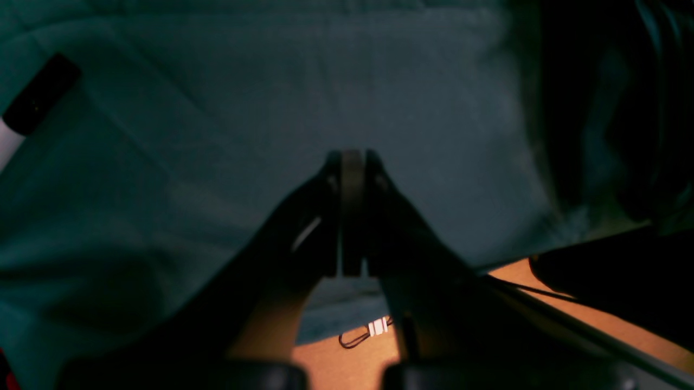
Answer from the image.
Between the spot at (494,189) and the teal table cloth at (270,98), the one closer to the camera is the teal table cloth at (270,98).
In the depth comparison of the spot at (497,19) and the spot at (185,228), the closer one is the spot at (185,228).
From the viewpoint of this photo, the spot at (229,130) is 16 cm away.
The real-world distance between the spot at (229,130) and the teal table cloth at (270,98) is approximately 3 cm.
